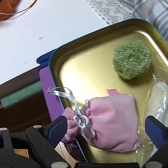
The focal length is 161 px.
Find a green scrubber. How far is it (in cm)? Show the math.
Position in the image: (131, 62)
Opposite edges: (113, 66), (151, 53)
Span in pixels = √((151 - 113)² + (66 - 53)²) = 40 px
Actual span ≈ 6.1 cm
Distance = focal length · actual span / span in pixels = 161 · 6.1 / 40 = 24.6 cm
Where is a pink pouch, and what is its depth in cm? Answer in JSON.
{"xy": [114, 124], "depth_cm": 19.3}
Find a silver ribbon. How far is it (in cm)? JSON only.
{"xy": [80, 119], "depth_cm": 18.8}
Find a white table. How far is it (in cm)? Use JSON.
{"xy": [9, 38], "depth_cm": 34.8}
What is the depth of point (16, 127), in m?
0.513
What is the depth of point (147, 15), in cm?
28.1
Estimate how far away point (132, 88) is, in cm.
25.9
